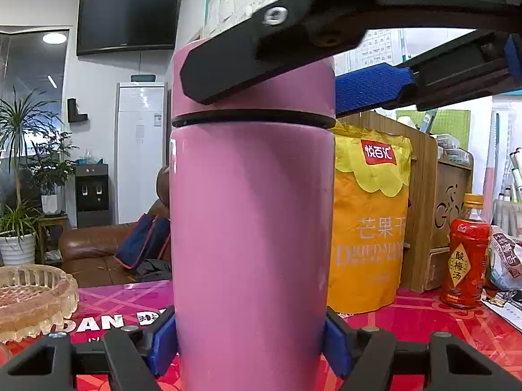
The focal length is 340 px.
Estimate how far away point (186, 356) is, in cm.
11.4
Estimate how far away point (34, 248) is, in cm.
271.1
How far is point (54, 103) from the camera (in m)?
3.06
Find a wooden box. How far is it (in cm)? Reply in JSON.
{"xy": [430, 194], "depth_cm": 46.5}
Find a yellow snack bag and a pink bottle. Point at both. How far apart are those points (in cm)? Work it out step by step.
Yellow snack bag: pixel (367, 225), depth: about 41.6 cm
Pink bottle: pixel (251, 239), depth: about 9.9 cm
Offset across the image: about 14.7 cm
Depth offset = 41.6 - 9.9 = 31.7 cm
Distance = sqrt(offset across the image^2 + depth offset^2) = sqrt(14.7^2 + 31.7^2) = 34.9 cm
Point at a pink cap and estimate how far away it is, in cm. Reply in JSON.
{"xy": [251, 96], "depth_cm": 9.1}
